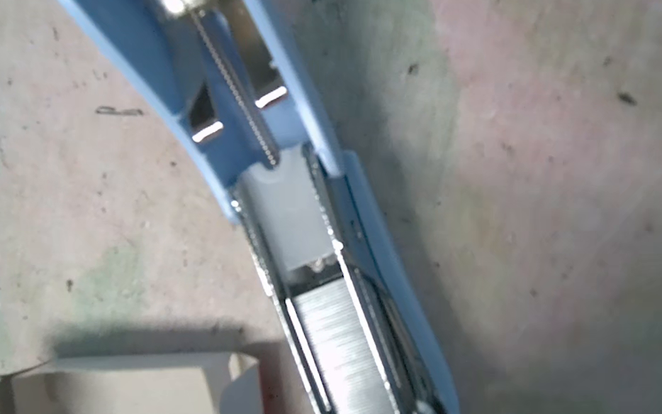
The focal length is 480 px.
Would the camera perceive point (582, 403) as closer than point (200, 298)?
Yes

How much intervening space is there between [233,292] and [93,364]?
0.129 ft

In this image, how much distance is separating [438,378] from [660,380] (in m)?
0.039

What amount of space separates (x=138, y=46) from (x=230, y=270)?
4.8cm

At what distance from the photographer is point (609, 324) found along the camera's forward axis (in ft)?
0.263

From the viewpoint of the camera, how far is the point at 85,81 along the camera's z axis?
11.9 cm

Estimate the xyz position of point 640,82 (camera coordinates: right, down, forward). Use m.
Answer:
(0.053, -0.020, 0.077)

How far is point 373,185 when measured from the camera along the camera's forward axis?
0.311 feet

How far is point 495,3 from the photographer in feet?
0.277

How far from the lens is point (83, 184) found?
12.1 cm

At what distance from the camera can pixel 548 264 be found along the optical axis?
8.4 centimetres

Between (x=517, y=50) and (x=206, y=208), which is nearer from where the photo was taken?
(x=517, y=50)

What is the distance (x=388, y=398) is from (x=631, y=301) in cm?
4.6

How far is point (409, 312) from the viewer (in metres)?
0.086

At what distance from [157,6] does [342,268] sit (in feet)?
0.157

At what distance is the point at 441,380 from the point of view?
0.282ft

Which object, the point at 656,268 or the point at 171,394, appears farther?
the point at 171,394

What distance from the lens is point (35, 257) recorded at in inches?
5.05

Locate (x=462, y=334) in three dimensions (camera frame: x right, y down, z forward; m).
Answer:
(0.026, 0.023, 0.090)

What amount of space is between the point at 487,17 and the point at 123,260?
0.094m

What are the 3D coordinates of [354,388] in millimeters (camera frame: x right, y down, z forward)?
(5, 31, 85)
